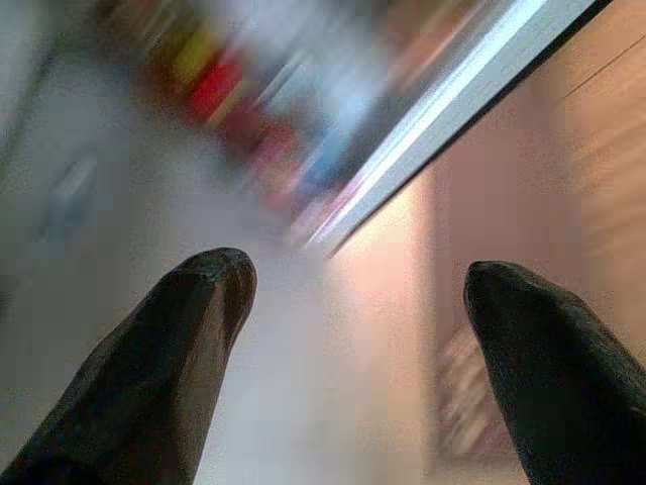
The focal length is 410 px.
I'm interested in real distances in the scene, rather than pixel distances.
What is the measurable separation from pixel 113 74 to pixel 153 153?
199 millimetres

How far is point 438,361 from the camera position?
813 millimetres

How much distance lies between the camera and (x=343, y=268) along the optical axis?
0.823m

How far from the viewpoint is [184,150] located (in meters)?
0.830

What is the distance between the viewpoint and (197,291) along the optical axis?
71 millimetres

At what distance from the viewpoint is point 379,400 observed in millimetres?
765

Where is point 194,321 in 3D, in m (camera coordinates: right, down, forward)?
(-0.021, 0.014, 0.066)

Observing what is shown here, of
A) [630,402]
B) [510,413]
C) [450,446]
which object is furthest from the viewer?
[450,446]

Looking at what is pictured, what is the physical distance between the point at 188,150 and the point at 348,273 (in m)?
0.411

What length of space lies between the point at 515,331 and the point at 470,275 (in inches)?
1.00

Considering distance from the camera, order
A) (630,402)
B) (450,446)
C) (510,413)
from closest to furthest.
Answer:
(630,402) → (510,413) → (450,446)

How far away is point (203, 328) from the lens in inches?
2.66

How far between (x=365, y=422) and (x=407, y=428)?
0.269 feet

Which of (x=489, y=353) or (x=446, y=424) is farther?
(x=446, y=424)

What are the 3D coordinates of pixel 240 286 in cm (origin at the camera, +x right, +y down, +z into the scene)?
(-1.9, 1.1, 9.3)

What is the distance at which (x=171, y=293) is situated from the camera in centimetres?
7.0

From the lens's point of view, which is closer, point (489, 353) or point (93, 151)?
point (489, 353)

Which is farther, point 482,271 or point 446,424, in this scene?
point 446,424

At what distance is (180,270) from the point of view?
3.01 inches

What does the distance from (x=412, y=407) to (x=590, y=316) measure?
779 millimetres

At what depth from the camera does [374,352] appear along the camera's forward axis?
78.6 centimetres

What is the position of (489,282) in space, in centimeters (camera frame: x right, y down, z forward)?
(3.7, 1.0, 9.2)
